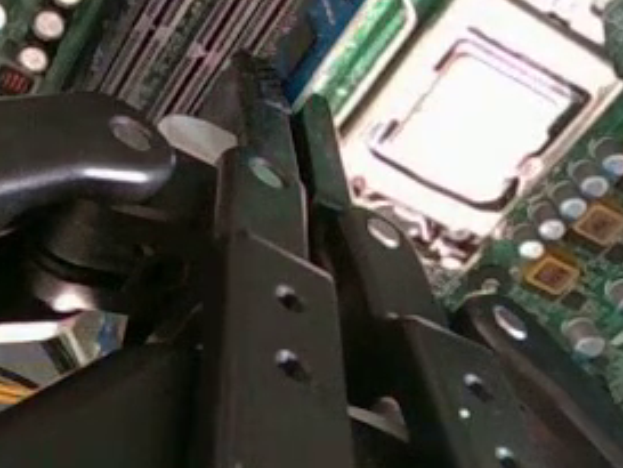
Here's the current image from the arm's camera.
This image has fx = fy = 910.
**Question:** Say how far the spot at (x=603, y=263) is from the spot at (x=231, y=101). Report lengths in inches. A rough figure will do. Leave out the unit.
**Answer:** 5

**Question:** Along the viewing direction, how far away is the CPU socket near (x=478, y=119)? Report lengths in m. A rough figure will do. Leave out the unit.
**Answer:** 0.21

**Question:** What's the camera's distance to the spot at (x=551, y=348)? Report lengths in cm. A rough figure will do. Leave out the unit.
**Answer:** 13

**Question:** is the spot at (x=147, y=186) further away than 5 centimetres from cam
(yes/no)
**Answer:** yes

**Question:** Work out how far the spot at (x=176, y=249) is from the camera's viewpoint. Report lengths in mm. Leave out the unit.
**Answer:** 116

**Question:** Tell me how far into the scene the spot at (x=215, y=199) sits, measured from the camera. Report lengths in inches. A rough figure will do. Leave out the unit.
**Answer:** 5

